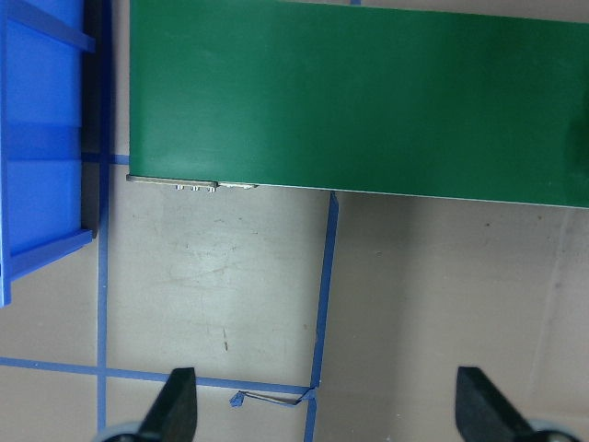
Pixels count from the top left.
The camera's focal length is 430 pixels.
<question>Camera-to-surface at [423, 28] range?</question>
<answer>about 34.7 cm</answer>
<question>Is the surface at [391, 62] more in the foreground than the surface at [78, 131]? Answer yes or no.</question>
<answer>yes</answer>
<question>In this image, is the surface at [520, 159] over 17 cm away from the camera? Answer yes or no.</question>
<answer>yes</answer>
